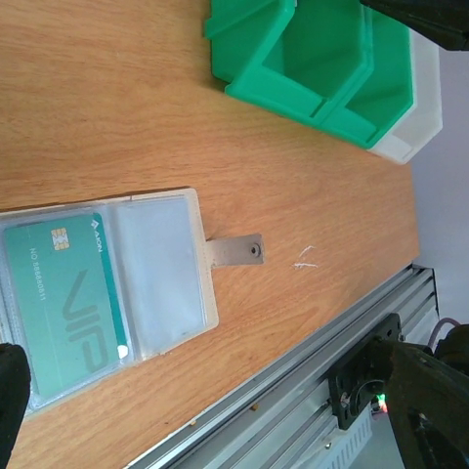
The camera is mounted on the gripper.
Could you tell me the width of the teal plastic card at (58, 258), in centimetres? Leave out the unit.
5.2

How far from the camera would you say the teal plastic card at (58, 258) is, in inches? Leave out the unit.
7.8

